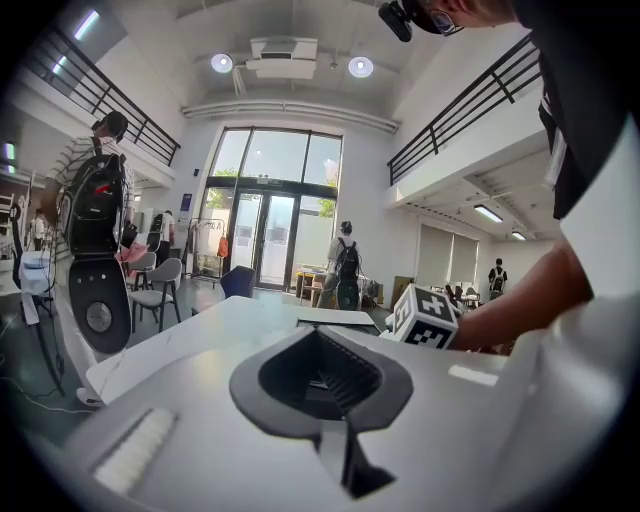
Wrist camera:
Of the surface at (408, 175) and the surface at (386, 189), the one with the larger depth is the surface at (386, 189).
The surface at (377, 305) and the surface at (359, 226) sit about 7 feet from each other.
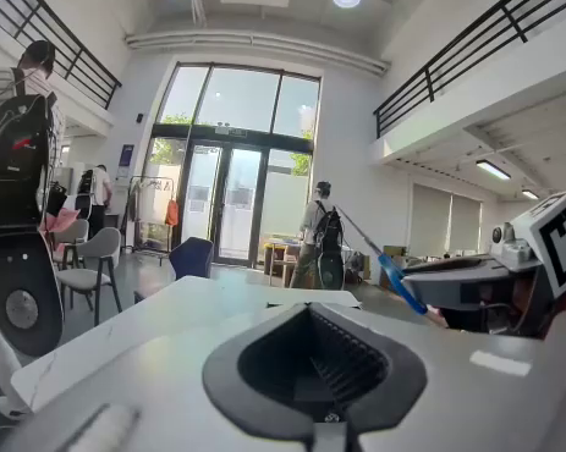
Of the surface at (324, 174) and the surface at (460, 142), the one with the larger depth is the surface at (324, 174).
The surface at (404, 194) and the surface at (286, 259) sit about 10 feet from each other.
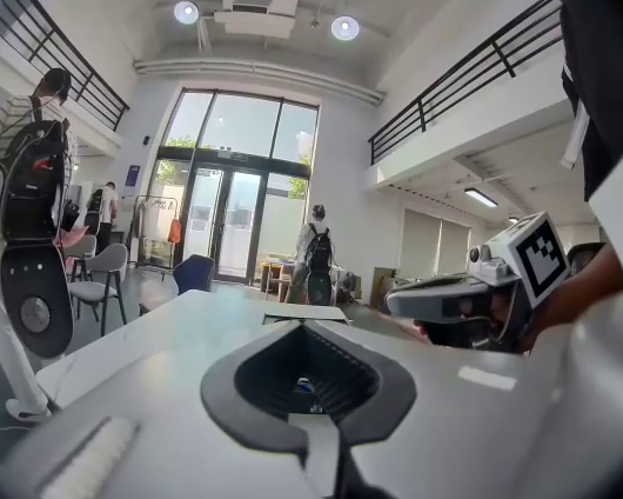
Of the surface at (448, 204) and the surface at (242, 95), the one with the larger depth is the surface at (448, 204).
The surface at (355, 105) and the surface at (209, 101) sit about 12 feet from each other.
